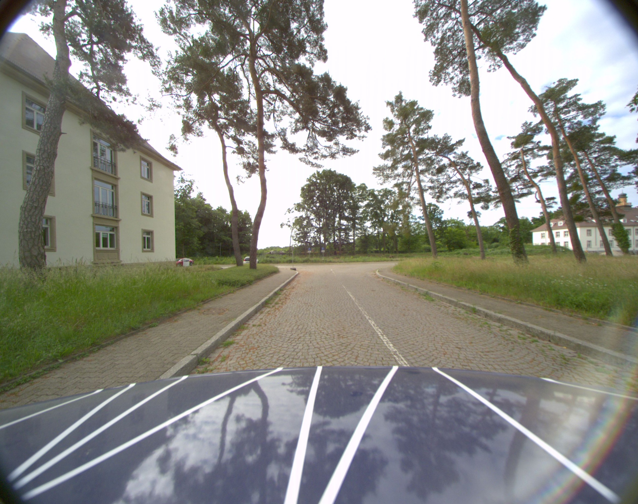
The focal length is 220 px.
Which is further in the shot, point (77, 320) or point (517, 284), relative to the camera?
point (517, 284)

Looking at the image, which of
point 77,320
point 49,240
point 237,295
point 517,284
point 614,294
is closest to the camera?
point 77,320

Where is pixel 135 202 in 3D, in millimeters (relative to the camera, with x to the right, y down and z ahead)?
(-16902, -4729, 20517)

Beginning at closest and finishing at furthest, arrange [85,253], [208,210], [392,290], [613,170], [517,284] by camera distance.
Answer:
[517,284] → [392,290] → [85,253] → [613,170] → [208,210]

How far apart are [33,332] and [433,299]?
985 centimetres

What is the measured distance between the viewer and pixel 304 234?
67237 mm

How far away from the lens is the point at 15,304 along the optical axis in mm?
3966

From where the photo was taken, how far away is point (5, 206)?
39.4ft

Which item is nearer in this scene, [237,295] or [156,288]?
[156,288]

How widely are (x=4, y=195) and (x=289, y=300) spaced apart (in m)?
16.8

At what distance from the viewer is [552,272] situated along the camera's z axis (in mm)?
7431

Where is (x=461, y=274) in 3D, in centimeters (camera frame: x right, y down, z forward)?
(600, 86, 952)

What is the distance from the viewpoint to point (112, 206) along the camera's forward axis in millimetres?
18416

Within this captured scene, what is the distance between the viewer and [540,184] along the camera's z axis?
35126 mm

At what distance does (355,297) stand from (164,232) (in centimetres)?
2415

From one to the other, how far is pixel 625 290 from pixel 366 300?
6712mm

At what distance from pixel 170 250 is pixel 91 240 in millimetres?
8805

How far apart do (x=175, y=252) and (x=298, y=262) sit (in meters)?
19.0

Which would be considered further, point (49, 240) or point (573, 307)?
point (49, 240)

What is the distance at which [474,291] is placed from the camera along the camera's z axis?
8.18m

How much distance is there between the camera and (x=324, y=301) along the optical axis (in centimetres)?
822

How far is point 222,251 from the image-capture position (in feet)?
238

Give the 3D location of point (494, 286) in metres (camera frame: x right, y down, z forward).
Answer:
(6.10, 1.13, 7.84)
